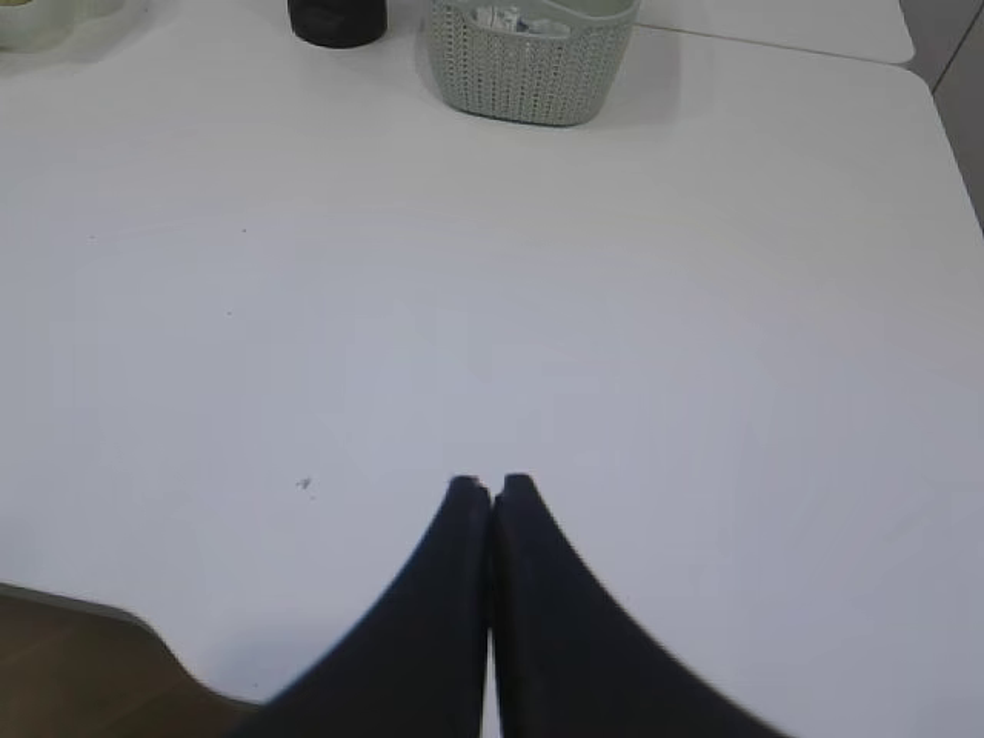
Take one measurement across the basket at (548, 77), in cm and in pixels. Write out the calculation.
Physical span ≈ 13.3 cm
Opposite edges: (431, 63), (620, 63)
Span in pixels = 620 - 431 = 189 px
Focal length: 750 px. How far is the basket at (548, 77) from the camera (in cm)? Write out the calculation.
Distance from the camera = focal length * physical span / span in pixels = 750 * 13.3 / 189 = 52.8 cm
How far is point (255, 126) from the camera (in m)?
0.534
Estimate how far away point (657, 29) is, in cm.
66.6
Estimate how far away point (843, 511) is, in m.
0.372
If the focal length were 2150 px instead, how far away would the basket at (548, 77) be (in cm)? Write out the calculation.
Distance from the camera = focal length * physical span / span in pixels = 2150 * 13.3 / 189 = 151.3 cm
